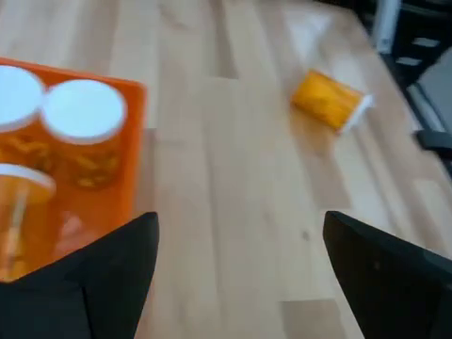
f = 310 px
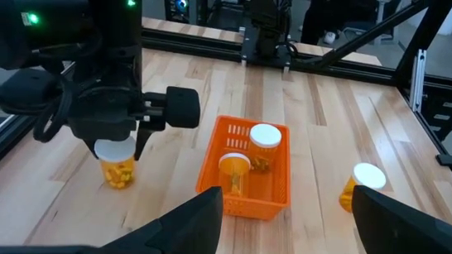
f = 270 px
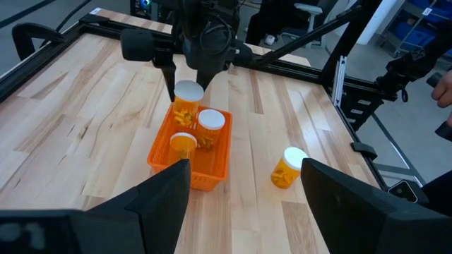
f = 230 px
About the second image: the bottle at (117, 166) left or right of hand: left
